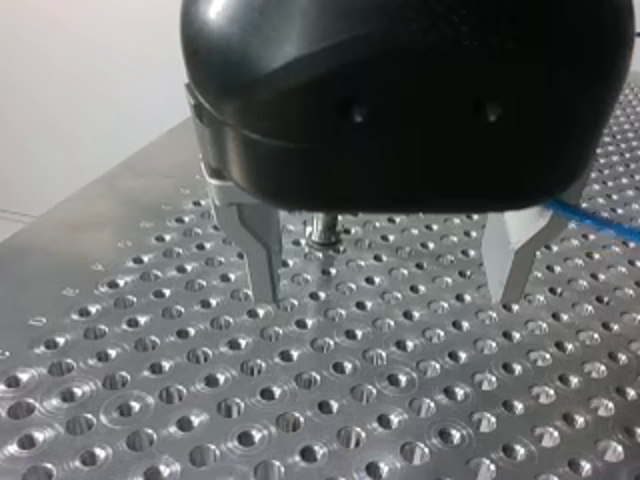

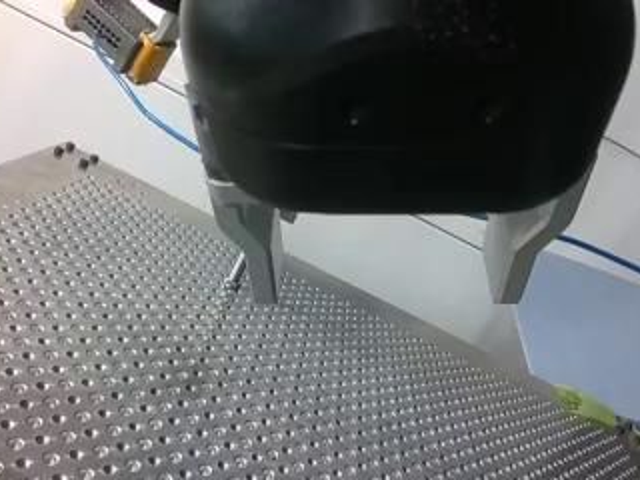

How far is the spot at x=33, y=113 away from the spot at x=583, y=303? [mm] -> 1094 mm.
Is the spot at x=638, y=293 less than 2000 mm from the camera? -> Yep.
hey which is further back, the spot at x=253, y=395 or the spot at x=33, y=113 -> The spot at x=33, y=113.
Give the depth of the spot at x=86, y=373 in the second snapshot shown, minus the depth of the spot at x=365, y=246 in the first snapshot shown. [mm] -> 109 mm.
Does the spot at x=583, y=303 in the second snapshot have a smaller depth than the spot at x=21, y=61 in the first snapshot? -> Yep.
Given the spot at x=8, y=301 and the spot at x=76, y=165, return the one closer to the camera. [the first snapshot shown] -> The spot at x=8, y=301.
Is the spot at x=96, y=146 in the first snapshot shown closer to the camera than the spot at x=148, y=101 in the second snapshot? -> Nope.
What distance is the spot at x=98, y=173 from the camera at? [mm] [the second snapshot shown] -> 715 mm.
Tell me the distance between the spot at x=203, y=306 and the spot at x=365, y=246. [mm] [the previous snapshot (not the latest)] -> 87 mm.
